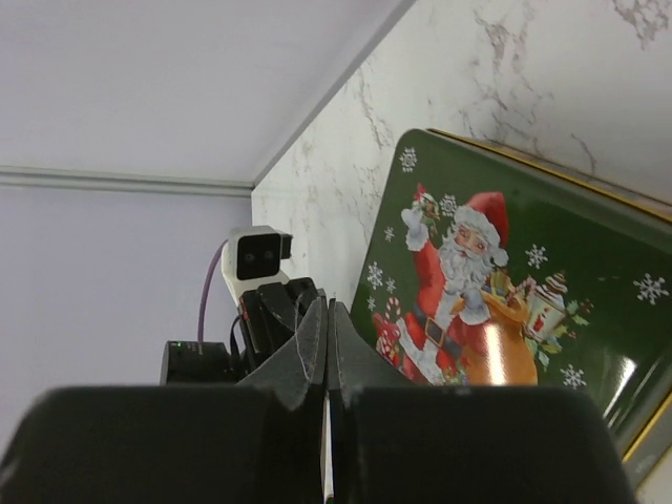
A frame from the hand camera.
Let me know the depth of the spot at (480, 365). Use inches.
About 7.2 inches
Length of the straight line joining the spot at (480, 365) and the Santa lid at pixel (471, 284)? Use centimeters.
About 3.7 centimeters
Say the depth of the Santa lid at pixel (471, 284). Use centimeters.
About 18.8 centimeters
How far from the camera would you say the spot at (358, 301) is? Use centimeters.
About 28.5 centimeters
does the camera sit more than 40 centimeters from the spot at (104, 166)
Yes
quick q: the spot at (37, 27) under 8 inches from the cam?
No
